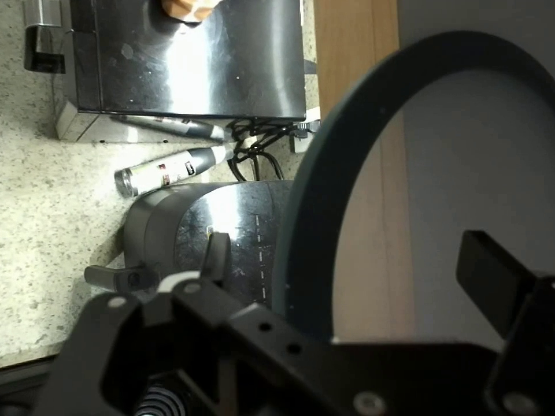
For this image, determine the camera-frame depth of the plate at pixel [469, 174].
22.6 centimeters

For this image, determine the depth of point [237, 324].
9.2 centimeters

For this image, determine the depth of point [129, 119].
53.7 centimeters

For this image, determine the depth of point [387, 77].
18.6 centimeters

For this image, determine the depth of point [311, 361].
8.0 centimeters

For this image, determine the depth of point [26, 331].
68.5 centimeters

